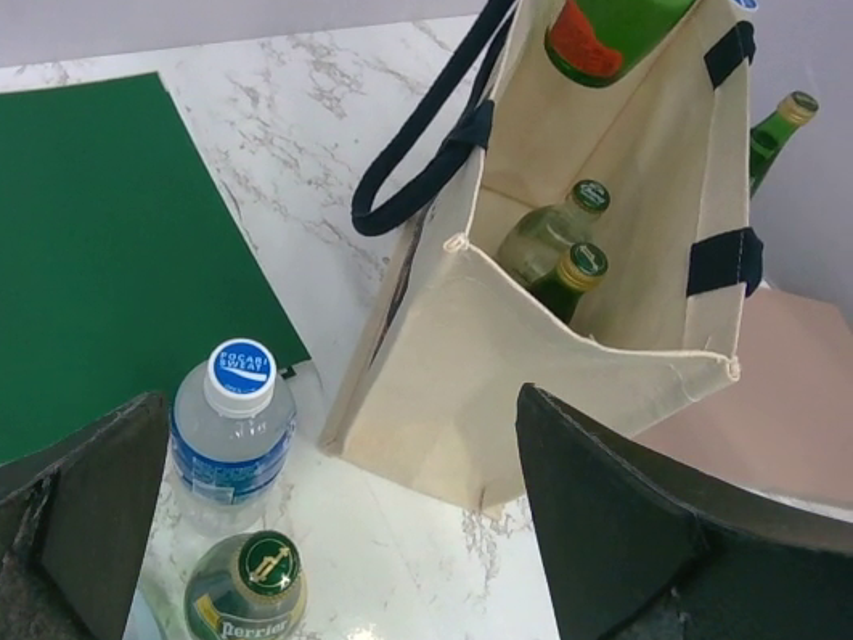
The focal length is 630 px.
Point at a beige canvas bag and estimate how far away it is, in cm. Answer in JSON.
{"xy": [455, 335], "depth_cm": 30.6}
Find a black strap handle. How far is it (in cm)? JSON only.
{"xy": [490, 29], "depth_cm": 42.7}
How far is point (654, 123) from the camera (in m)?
0.468
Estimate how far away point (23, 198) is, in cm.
46.1
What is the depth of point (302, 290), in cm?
54.8
